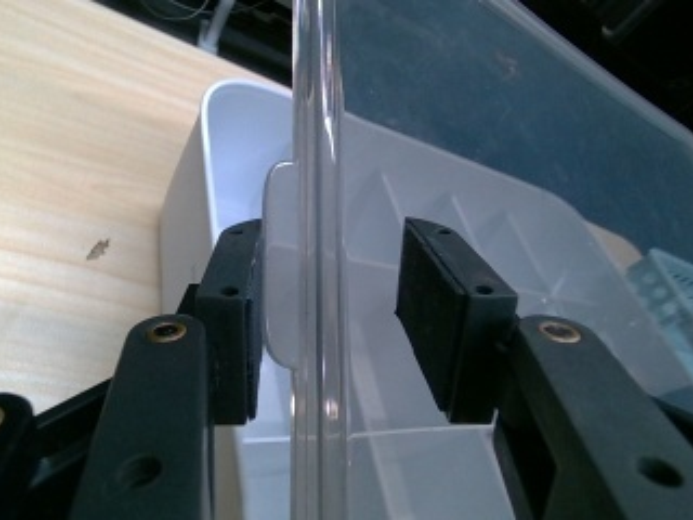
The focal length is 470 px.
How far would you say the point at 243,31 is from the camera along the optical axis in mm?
1731

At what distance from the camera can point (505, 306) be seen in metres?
0.078

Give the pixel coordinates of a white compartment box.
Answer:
(221, 120)

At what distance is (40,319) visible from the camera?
7.13 inches

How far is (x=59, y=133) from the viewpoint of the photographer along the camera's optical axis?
24.0cm

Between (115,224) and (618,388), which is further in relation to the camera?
(115,224)

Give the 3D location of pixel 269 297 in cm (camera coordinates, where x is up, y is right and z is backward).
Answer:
(-0.8, -1.6, -9.9)

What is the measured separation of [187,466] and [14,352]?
0.165 m

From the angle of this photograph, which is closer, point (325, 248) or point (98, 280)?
point (325, 248)

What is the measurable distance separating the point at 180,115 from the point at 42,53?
8.7 cm

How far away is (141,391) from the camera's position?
0.057 metres

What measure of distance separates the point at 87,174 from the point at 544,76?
21.8cm

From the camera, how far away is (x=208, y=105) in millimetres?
204

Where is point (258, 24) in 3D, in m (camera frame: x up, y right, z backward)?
(0.933, -0.350, -1.837)

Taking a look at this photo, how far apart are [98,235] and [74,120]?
81mm

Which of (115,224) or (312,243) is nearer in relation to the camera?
(312,243)

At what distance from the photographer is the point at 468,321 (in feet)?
0.256

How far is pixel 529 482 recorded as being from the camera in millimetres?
68
